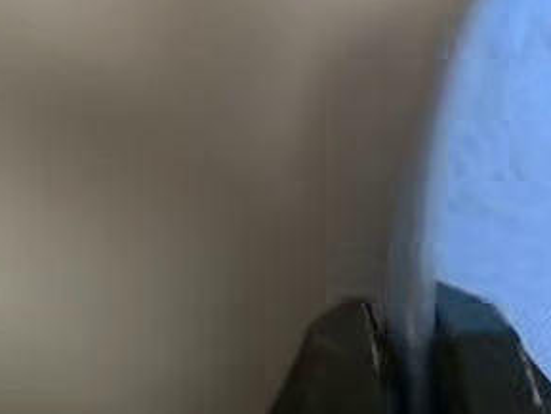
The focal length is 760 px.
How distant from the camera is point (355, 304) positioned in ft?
0.273

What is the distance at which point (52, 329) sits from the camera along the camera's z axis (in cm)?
10.4

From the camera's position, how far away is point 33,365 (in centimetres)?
10.1

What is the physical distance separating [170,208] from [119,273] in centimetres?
1.3

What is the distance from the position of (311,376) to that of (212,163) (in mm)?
57

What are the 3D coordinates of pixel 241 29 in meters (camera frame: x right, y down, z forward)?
(-0.006, -0.030, 0.131)

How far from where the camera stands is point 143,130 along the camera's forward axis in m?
0.120

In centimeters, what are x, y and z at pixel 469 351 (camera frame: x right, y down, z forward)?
(1.9, 1.4, 7.2)

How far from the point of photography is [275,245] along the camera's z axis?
0.118 m

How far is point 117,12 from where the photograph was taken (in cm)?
12.5

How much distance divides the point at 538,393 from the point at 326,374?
0.065 ft

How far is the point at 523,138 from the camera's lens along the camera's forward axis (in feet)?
0.411

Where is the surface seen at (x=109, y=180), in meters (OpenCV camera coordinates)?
(-0.025, -0.004, 0.115)

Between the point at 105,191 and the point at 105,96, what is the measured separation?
16 millimetres

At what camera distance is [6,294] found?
0.104m

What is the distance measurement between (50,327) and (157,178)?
0.028 metres

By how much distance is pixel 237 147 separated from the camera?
4.85 inches
